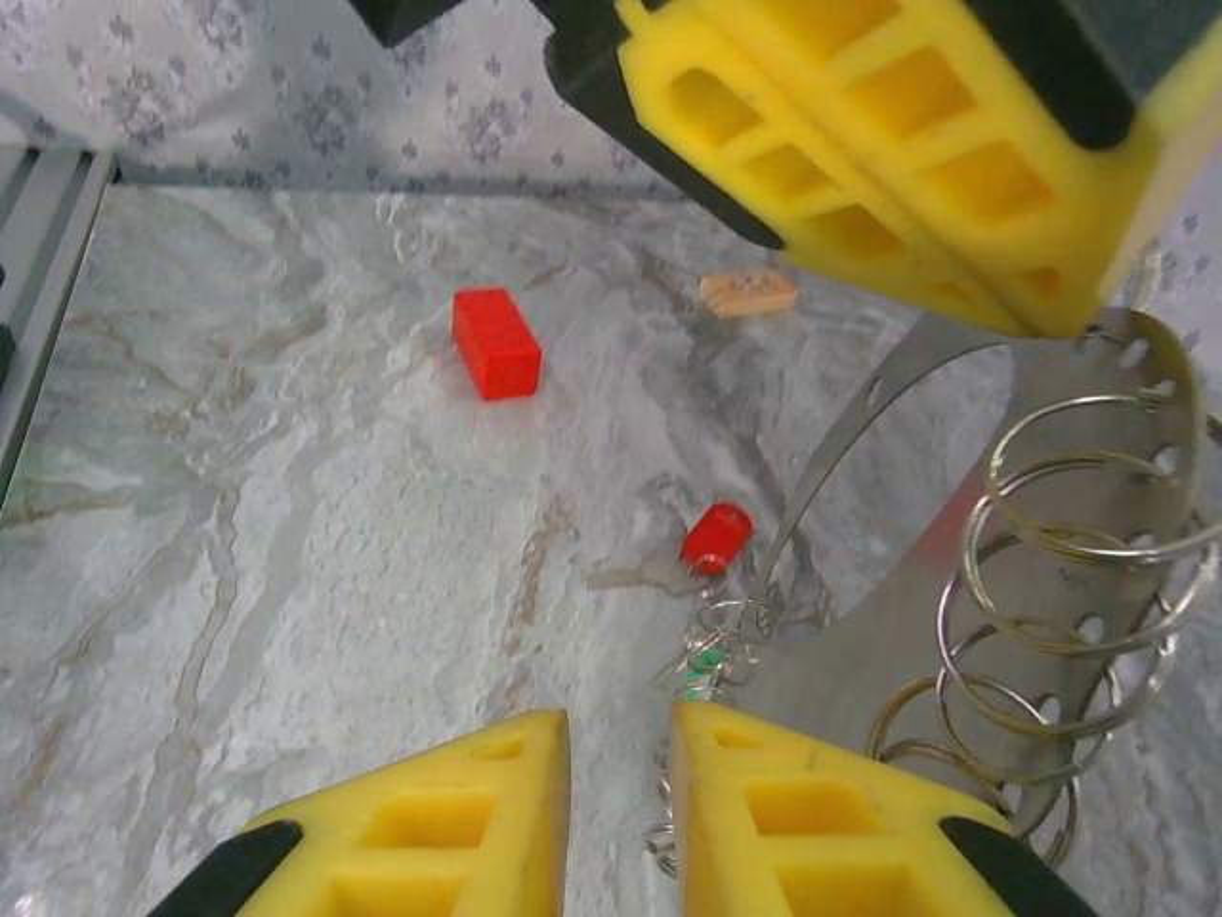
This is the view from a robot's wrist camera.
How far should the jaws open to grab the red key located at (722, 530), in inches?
My estimate is 0.9 in.
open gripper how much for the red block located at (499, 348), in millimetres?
Close to 37 mm.
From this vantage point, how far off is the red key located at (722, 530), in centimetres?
Somewhere near 33.8 cm.
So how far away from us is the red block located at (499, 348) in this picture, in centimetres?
The red block located at (499, 348) sits about 37.1 cm away.
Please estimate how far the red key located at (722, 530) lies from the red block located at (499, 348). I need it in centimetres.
It's about 14.1 cm.
